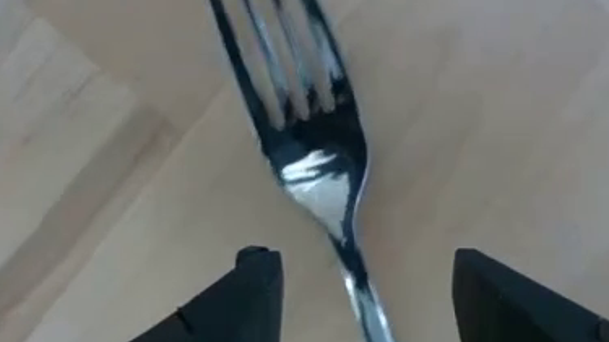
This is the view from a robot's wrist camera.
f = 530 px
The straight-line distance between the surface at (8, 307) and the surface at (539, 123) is 14 cm.
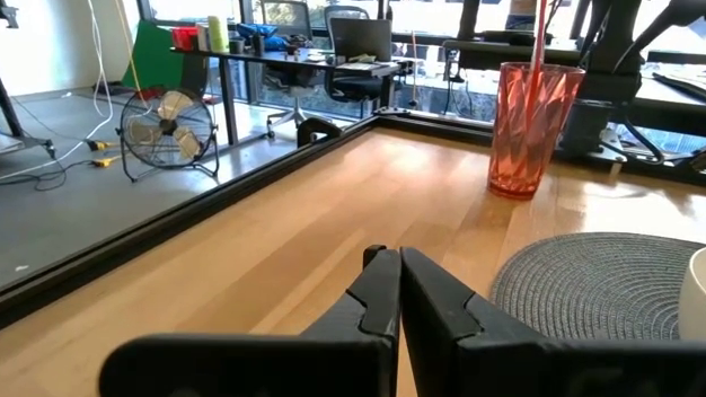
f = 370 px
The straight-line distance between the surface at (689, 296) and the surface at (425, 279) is 25 cm.
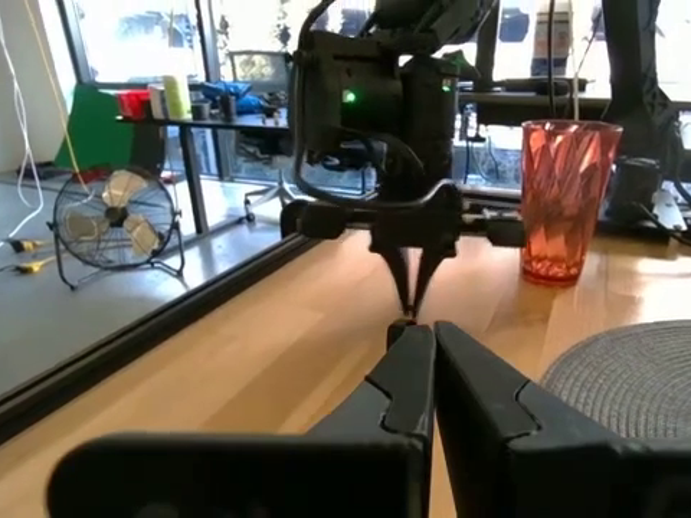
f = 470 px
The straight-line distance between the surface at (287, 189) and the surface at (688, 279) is 330 cm.
